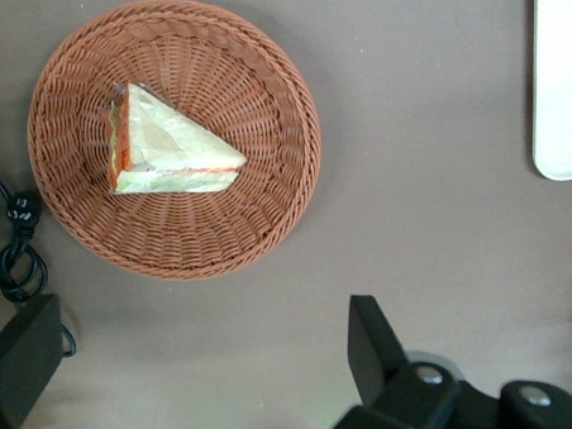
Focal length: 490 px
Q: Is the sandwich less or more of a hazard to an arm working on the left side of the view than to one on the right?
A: more
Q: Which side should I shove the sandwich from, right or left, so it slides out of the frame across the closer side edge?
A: right
